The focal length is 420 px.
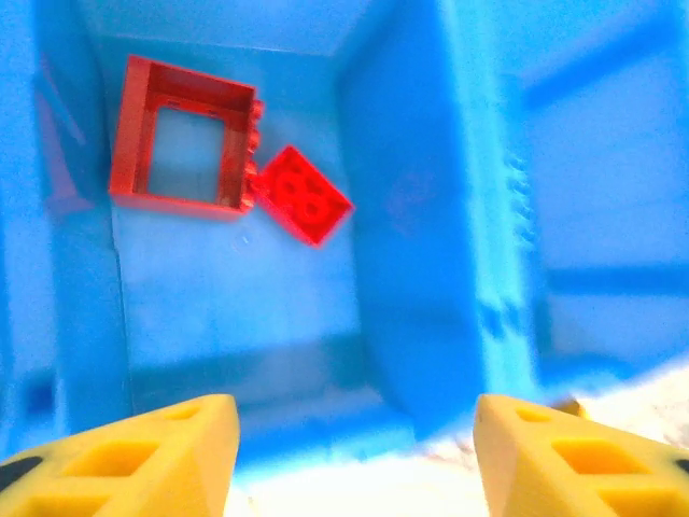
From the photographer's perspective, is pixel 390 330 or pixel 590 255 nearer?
pixel 390 330

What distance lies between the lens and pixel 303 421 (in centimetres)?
21.1

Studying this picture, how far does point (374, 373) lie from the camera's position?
0.798ft

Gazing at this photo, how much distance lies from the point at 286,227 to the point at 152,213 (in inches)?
2.75

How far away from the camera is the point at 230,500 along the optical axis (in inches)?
8.82

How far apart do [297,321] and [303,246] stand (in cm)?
4.3

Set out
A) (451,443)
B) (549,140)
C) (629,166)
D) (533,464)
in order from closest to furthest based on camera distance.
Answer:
(533,464) → (629,166) → (451,443) → (549,140)

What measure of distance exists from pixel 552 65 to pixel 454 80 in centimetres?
15.9

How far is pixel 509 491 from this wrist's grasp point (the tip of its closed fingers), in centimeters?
3.3

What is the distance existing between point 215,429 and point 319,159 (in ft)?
0.633

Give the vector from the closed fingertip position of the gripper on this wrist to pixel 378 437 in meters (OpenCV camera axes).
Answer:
(0.012, 0.049, 0.104)

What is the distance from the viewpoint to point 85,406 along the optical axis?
0.125 meters

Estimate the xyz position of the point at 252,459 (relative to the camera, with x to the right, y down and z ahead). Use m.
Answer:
(-0.042, 0.085, 0.179)

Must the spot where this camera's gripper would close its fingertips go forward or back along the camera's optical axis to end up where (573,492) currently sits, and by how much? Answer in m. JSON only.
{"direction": "back", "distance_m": 0.038}

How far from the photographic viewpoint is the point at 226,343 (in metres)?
0.227

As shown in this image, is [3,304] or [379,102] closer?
[3,304]

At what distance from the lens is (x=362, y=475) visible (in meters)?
0.252

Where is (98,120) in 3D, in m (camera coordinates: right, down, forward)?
(-0.113, -0.062, 0.188)

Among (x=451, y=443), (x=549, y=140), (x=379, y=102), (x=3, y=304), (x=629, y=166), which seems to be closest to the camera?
(x=3, y=304)

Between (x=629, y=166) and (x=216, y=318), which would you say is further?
(x=629, y=166)

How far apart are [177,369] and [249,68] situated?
0.556ft

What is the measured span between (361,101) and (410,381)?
5.98 inches

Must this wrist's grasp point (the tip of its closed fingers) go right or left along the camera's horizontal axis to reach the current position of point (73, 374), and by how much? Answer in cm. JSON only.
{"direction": "left", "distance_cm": 7.8}

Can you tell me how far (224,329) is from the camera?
22.6 centimetres

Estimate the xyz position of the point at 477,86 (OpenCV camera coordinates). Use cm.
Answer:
(5.0, -6.7, 16.3)

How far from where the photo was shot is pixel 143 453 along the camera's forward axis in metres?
0.069

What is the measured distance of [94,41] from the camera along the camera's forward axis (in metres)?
0.200
